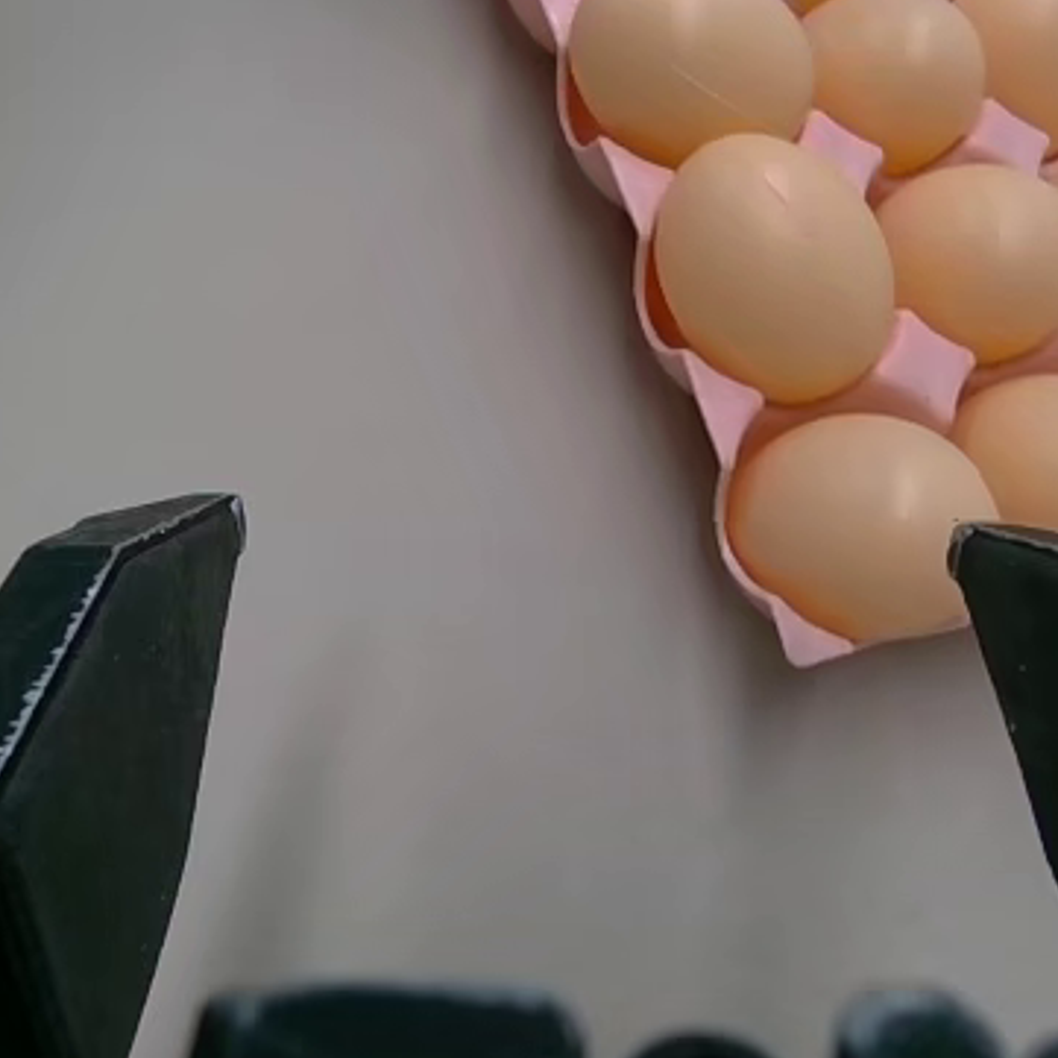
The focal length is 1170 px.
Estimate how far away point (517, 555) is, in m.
0.21
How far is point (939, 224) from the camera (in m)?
0.22
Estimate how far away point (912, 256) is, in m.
0.22
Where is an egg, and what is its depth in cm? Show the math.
Position in the image: (845, 511)
Endpoints: (823, 625), (890, 418)
Size in pixels = √((890 - 823)² + (625 - 418)²) = 218 px
Actual size ≈ 3.7 cm
Distance = focal length · actual size / size in pixels = 1170 · 3.7 / 218 = 19.9 cm
